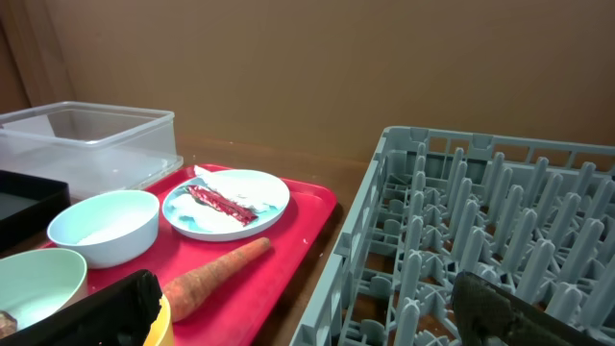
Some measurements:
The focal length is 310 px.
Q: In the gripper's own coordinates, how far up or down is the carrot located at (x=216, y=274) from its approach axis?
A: down by 15.5cm
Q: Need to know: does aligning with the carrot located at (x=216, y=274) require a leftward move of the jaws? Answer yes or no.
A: yes
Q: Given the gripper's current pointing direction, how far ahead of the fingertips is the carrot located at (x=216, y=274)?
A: around 17.3cm
